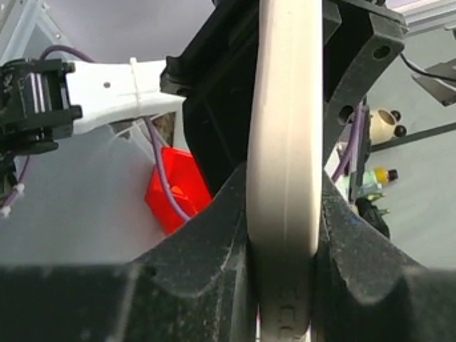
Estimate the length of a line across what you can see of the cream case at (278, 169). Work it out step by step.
Actual size ≈ 1.3 cm
Opposite edges: (246, 169), (320, 171)
Apparent size = √((320 - 246)² + (171 - 169)²) = 74 px
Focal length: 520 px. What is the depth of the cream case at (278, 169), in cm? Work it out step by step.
Depth = focal length × actual size / apparent size = 520 × 1.3 / 74 = 9.1 cm
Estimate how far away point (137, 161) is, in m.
0.932
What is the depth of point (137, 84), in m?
0.526
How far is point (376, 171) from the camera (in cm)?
291.0
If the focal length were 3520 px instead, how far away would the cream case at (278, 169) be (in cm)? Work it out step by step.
Depth = focal length × actual size / apparent size = 3520 × 1.3 / 74 = 61.8 cm
